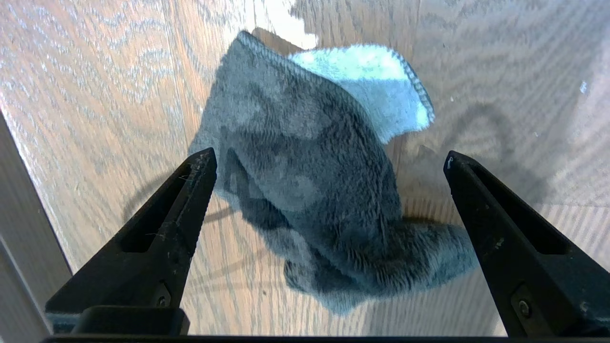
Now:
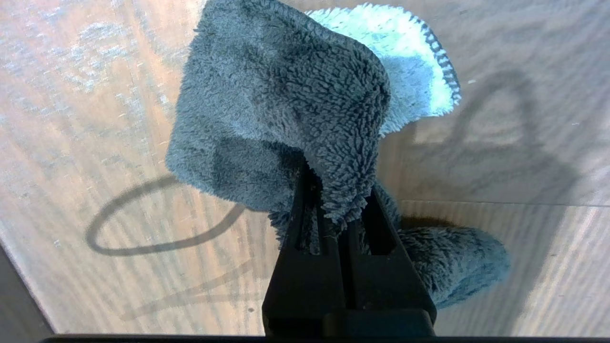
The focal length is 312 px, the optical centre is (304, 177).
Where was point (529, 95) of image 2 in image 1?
[499, 111]
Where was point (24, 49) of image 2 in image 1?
[92, 68]
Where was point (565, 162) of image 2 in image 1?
[531, 166]
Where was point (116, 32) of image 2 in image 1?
[167, 56]
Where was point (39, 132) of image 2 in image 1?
[96, 134]
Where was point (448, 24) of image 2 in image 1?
[434, 54]
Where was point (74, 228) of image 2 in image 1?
[116, 217]
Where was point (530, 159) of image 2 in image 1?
[502, 163]
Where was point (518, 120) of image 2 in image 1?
[491, 131]
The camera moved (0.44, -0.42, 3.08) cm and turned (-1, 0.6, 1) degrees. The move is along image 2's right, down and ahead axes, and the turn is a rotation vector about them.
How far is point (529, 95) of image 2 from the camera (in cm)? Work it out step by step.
Same point in image 1: (499, 111)
Lens distortion: small
With the camera's turn undone = (499, 111) rotated by (1, -0.6, -1) degrees = (494, 102)
Shift in x = 494 − 529 = -35 px
Pixels from centre = 494 − 304 = 190 px
Depth = (focal length × move right − pixels from centre × move ahead) / shift = (312 × 0.44 − 190 × 3.08) / (-35) = (137.28 − 585.2) / (-35) = -447.92 / (-35) = 12.8 cm
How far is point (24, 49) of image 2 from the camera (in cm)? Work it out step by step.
Same point in image 1: (92, 68)
Lens distortion: small
With the camera's turn undone = (92, 68) rotated by (1, -0.6, -1) degrees = (84, 65)
Shift in x = 84 − 24 = 60 px
Pixels from centre = 84 − 304 = -220 px
Depth = (focal length × move right − pixels from centre × move ahead) / shift = (312 × 0.44 − (-220) × 3.08) / 60 = (137.28 − (-677.6)) / 60 = 814.88 / 60 = 13.6 cm
